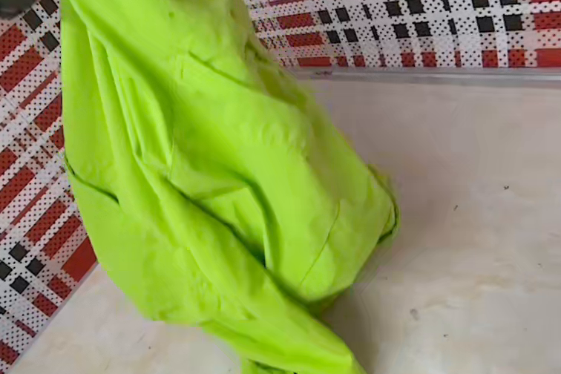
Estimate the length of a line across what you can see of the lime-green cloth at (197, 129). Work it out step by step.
Physical size ≈ 15.7 cm
Edge pixels: (83, 219), (278, 66)
Apparent size = √((278 − 83)² + (219 − 66)²) = 248 px
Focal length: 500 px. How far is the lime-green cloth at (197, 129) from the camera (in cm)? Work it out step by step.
Distance from the camera = focal length × physical size ÷ apparent size = 500 × 15.7 ÷ 248 = 31.7 cm
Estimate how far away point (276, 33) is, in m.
0.814
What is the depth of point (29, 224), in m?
0.724
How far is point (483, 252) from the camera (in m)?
0.440
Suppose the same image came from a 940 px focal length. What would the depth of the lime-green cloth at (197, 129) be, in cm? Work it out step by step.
Distance from the camera = focal length × physical size ÷ apparent size = 940 × 15.7 ÷ 248 = 59.5 cm
